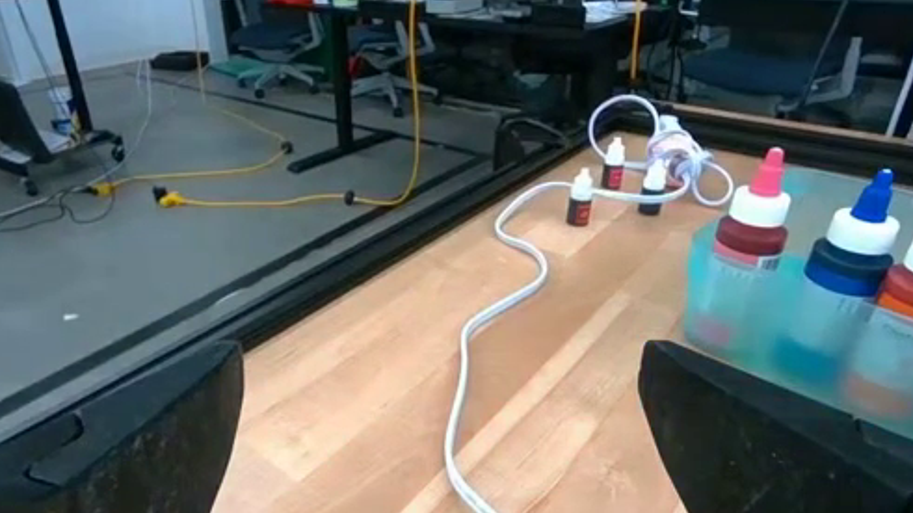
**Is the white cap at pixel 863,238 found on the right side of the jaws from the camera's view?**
Yep

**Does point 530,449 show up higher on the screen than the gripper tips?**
Nope.

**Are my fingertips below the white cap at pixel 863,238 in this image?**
Yep.

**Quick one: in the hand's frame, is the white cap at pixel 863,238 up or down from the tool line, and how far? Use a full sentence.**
The up/down offset of the white cap at pixel 863,238 from the tool axis, in the end effector's frame, is 3.3 centimetres down.

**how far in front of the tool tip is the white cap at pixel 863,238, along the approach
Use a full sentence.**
Projected onto the approach axis, the distance from the fingertips to the white cap at pixel 863,238 comes to 19.1 centimetres.

